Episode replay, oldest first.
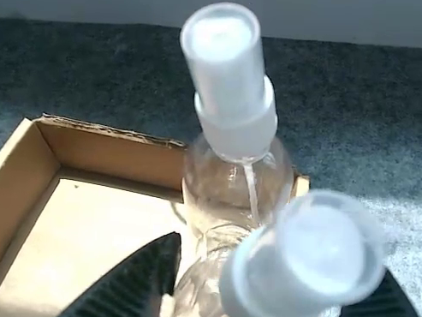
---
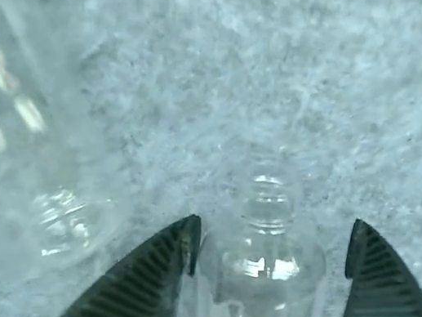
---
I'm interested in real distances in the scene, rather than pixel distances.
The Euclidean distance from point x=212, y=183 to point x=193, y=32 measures 50mm.
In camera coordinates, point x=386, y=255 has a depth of 100mm.
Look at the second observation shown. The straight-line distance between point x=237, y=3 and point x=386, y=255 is 83mm.
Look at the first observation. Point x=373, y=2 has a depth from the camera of 290mm.
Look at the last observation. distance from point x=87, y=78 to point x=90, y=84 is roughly 2mm
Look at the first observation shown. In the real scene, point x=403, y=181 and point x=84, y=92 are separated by 225mm, point to point.
